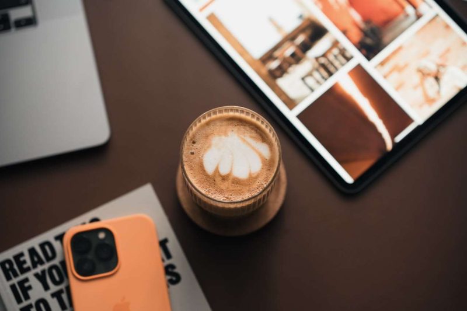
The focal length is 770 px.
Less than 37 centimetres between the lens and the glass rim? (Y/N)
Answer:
N.
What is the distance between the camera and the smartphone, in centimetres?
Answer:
Maybe 61.4 centimetres.
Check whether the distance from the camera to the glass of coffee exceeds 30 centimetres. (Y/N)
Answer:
Y.
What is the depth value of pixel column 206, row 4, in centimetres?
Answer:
That's 64.7 centimetres.
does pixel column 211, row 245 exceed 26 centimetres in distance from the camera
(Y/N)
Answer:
Y.
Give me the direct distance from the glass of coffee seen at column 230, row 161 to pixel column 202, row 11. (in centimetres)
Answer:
Just about 13.9 centimetres.
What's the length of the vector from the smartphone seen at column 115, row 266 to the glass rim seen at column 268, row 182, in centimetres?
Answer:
Around 14.3 centimetres, point to point.
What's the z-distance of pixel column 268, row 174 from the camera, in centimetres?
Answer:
I'd estimate 59.0 centimetres.
